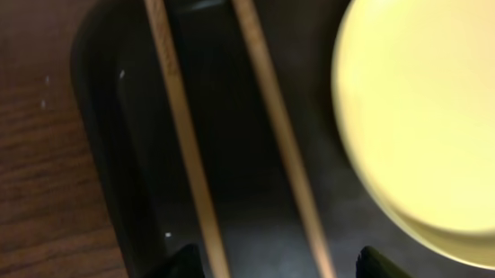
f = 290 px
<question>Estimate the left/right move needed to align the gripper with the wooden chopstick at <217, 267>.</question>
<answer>3.0 cm to the left</answer>
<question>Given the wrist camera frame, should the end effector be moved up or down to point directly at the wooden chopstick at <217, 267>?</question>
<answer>Down</answer>
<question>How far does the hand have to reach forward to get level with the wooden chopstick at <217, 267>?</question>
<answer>Around 3.4 cm</answer>
